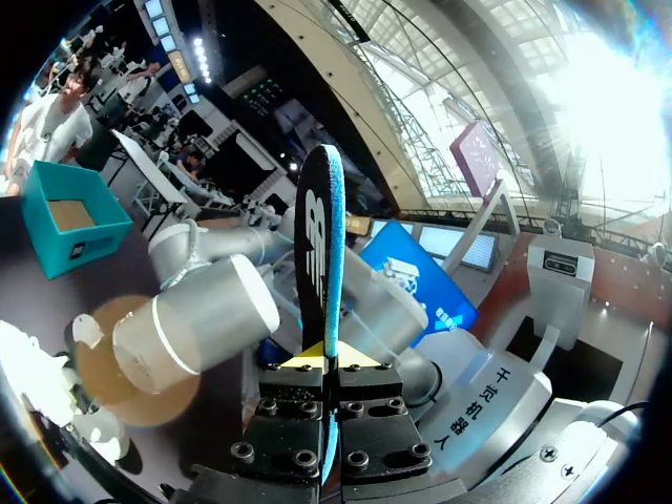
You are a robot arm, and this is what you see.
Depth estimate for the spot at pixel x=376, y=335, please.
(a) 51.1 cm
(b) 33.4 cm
(b)
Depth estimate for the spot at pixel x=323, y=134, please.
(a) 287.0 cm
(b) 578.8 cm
(b)
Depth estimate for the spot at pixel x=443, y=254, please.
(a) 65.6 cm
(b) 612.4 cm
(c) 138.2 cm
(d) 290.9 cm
(d)
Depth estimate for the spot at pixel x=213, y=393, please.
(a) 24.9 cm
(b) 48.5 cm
(b)
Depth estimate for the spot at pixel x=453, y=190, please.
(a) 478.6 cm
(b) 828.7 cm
(a)
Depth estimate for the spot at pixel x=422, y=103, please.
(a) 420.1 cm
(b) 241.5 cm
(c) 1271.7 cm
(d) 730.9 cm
(a)
